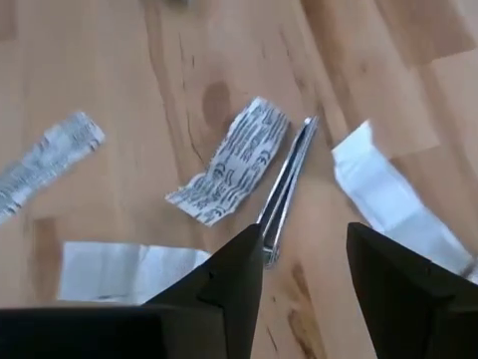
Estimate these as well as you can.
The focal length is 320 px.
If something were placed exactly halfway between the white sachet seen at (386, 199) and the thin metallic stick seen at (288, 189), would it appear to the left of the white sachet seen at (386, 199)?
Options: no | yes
yes
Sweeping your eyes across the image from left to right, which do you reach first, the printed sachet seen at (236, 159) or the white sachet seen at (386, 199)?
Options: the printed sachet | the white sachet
the printed sachet
